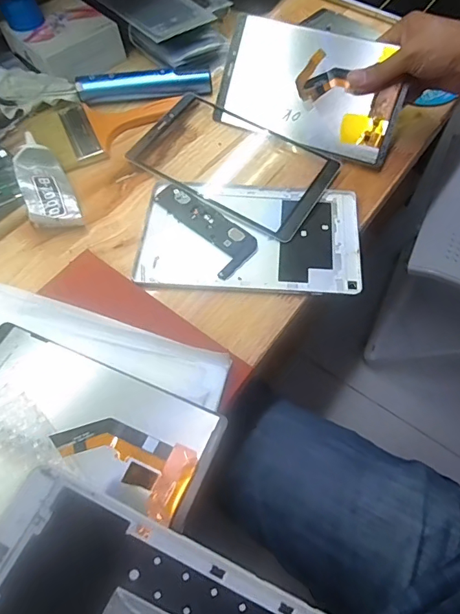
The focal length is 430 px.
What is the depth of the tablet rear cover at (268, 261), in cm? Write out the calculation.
Endpoints: (142, 235), (360, 243)
Physical span ≈ 21.6 cm
Span in the image = sqrt((360 - 142)^2 + (243 - 235)^2) = 218 px
Depth = focal length * physical span / span in the image = 430 * 21.6 / 218 = 42.6 cm
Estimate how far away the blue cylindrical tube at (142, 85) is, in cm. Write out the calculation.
Endpoints: (76, 92), (212, 80)
Physical span ≈ 15.9 cm
Span in the image = sqrt((212 - 76)^2 + (92 - 80)^2) = 137 px
Depth = focal length * physical span / span in the image = 430 * 15.9 / 137 = 49.9 cm
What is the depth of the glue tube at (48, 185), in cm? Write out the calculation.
Endpoints: (28, 132), (60, 228)
Physical span ≈ 10.1 cm
Span in the image = sqrt((60 - 28)^2 + (228 - 132)^2) = 101 px
Depth = focal length * physical span / span in the image = 430 * 10.1 / 101 = 43.0 cm
